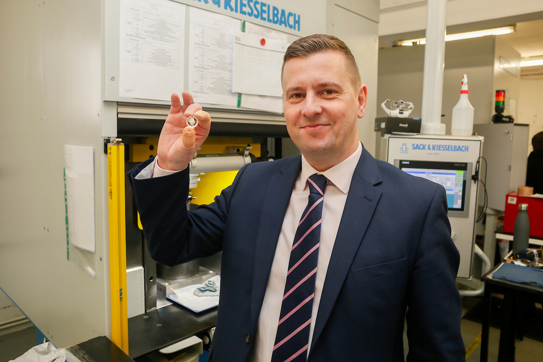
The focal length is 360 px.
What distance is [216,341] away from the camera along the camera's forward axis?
100 cm

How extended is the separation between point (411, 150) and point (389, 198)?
172 cm

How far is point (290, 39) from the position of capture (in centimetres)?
155

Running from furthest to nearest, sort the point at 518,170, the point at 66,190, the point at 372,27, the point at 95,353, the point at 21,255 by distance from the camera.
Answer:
the point at 518,170 > the point at 372,27 > the point at 21,255 > the point at 66,190 > the point at 95,353

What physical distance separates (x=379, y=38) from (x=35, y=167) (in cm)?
350

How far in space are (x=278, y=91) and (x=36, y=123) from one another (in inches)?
38.1

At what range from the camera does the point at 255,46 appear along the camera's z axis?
1.42 metres

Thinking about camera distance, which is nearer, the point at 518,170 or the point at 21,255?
the point at 21,255

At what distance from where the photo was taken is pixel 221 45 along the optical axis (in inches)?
51.6

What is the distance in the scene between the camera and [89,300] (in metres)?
1.18

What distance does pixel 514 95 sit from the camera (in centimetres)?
407

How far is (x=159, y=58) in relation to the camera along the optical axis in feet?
3.74

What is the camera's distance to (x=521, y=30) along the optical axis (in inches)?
191

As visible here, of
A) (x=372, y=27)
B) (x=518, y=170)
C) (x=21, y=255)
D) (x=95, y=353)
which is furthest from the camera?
(x=518, y=170)

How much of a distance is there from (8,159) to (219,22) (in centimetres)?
121

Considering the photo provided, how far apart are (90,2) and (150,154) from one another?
1.95ft

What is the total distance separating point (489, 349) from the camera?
9.08ft

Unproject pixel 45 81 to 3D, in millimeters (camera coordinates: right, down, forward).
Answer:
(-835, -369, 1328)

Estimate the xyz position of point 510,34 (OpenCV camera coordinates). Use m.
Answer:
(3.39, -2.08, 5.10)

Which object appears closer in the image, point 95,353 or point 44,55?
point 95,353

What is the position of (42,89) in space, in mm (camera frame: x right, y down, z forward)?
(-863, -345, 1354)

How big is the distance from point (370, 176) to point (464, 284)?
10.9 feet

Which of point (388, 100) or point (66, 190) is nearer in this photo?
point (66, 190)
